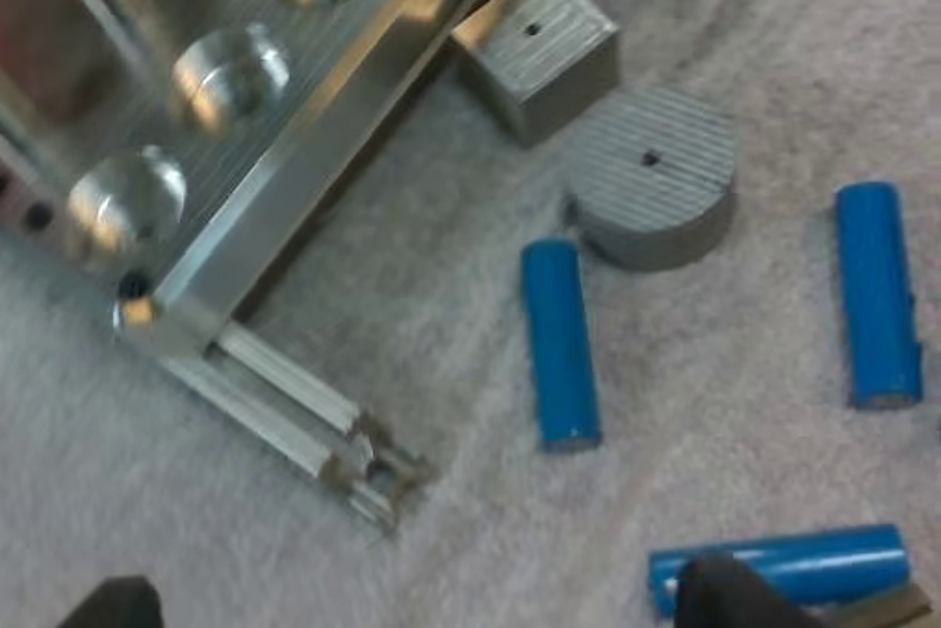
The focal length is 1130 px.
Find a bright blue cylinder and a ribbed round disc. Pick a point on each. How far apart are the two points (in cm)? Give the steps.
Bright blue cylinder: at (873, 253), depth ≈ 32.6 cm
Ribbed round disc: at (654, 153), depth ≈ 34.2 cm
Gap in the image plane ≈ 6.6 cm
Depth gap = 34.2 − 32.6 = 1.6 cm
Distance = √(gap in the image plane² + depth gap²) = √(6.6² + 1.6²) = 6.8 cm
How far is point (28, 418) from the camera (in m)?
0.397
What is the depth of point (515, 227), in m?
0.376
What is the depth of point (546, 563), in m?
0.330
